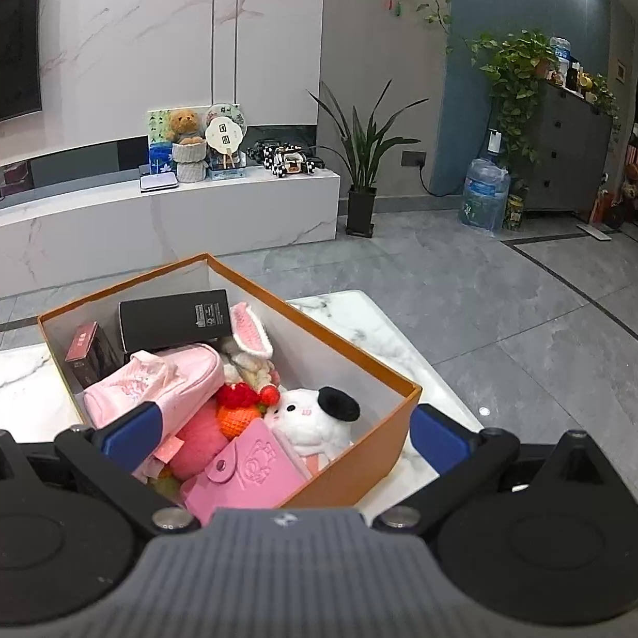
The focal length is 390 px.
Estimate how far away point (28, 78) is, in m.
1.015
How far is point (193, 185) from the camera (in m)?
1.447
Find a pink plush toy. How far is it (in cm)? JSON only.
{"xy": [204, 440], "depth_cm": 29.9}
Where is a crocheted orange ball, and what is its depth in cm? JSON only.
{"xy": [235, 419], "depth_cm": 31.2}
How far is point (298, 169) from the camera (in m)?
1.579
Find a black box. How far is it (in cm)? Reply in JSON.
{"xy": [152, 324], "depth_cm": 32.2}
